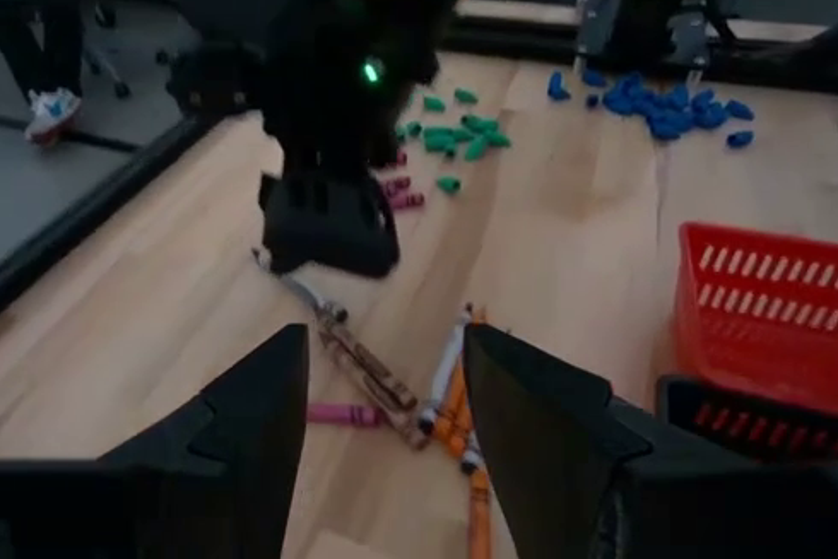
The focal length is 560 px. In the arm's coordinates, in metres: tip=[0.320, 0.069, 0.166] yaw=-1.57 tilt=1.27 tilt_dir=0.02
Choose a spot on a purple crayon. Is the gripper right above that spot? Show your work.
Purple crayon: pixel (363, 416)
Where the gripper would land: below the picture
Gap right in the picture ≈ -0.009 m
Gap up in the picture ≈ 0.102 m
Picture right, in the arm's axes = (cos(yaw), sin(yaw)) = (cos(-1.57), sin(-1.57)) = (0.001, -1.000)
Picture up, in the arm's axes = (-sin(yaw), cos(yaw)) = (1.000, 0.001)
Move = gap right × picture right + gap up × picture up = -0.009 × (0.001, -1.000) + 0.102 × (1.000, 0.001) = (0.102, 0.009) m
Goal = tip + move = (0.320, 0.069) + (0.102, 0.009) = (0.422, 0.078) m
Length of the move = √(0.102² + 0.009²) = 0.102 m
Lined up (within 0.02 m)? 0.102 ≥ 0.02, so no
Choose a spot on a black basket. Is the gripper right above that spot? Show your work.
Black basket: pixel (773, 431)
Where the gripper would land: below the picture
Gap right in the picture ≈ 0.163 m
Gap up in the picture ≈ 0.064 m
Picture right, in the arm's axes = (cos(yaw), sin(yaw)) = (cos(-1.57), sin(-1.57)) = (0.001, -1.000)
Picture up, in the arm's axes = (-sin(yaw), cos(yaw)) = (1.000, 0.001)
Move = gap right × picture right + gap up × picture up = 0.163 × (0.001, -1.000) + 0.064 × (1.000, 0.001) = (0.064, -0.163) m
Goal = tip + move = (0.320, 0.069) + (0.064, -0.163) = (0.384, -0.094) m
Length of the move = √(0.064² + (-0.163)²) = 0.175 m
Lined up (within 0.02 m)? 0.175 ≥ 0.02, so no
